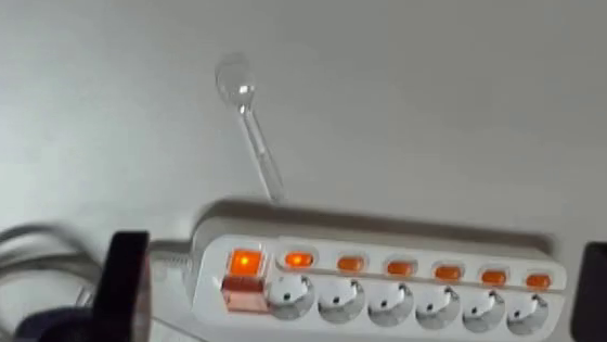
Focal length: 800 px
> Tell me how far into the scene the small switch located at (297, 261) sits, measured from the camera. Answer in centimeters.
Estimated at 59.1 cm.
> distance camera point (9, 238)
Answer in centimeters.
55.0 cm, roughly.
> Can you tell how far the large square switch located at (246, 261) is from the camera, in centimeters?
Around 57.8 cm.
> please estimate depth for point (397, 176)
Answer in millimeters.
That's 638 mm.
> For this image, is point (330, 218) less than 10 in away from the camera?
No.
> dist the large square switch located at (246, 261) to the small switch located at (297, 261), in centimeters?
About 3.9 cm apart.
